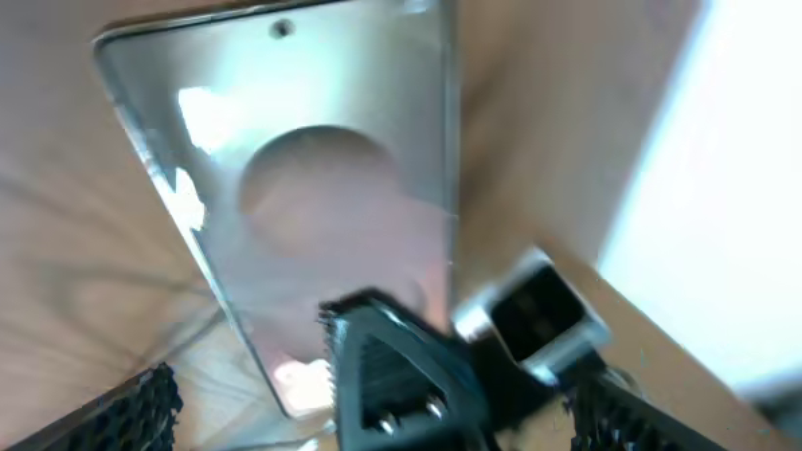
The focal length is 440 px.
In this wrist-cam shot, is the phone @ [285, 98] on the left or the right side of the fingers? Left
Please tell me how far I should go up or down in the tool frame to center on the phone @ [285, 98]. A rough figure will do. 4 centimeters up
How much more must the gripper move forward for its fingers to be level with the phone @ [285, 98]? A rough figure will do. 18 centimeters
